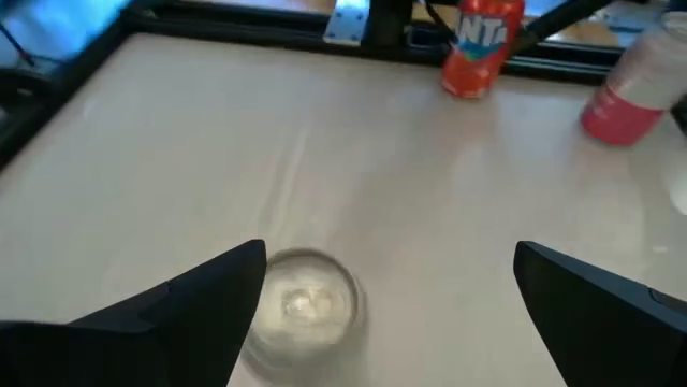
How far is pixel (351,94) from where the picture was taken?
1: 17.1 inches
2: 8.2 inches
1
What is the depth value of the pink-and-red aluminium beverage can at pixel (480,52)?
1: 8.3 inches
2: 26.7 inches
3: 47.8 inches
4: 14.9 inches
4
Given pixel (31,306) and pixel (349,97), return the one closer to the camera.
1: pixel (31,306)
2: pixel (349,97)
1
Let me know the depth of pixel (1,180).
1: 13.5 inches
2: 6.6 inches
1
Which one is more in the foreground, pixel (611,225) or pixel (118,40)?
1: pixel (118,40)
2: pixel (611,225)
2
